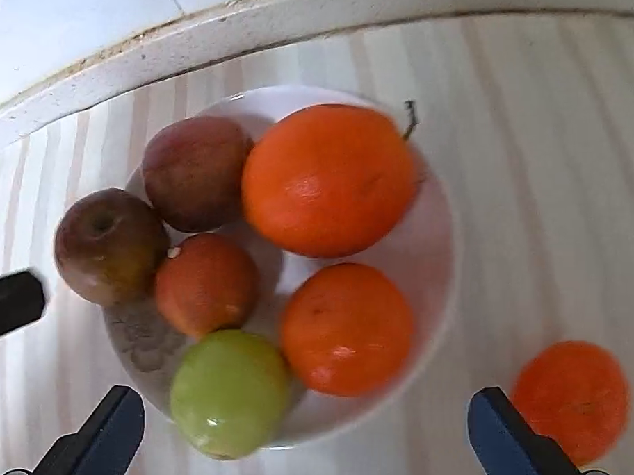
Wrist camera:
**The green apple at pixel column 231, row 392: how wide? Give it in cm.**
About 5.3 centimetres

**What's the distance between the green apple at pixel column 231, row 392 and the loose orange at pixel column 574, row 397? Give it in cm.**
About 15.4 centimetres

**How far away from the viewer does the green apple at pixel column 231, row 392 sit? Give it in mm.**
About 177 millimetres

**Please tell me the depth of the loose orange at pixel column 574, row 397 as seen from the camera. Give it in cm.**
About 16.1 centimetres

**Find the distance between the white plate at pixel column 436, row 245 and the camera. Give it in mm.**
About 213 millimetres

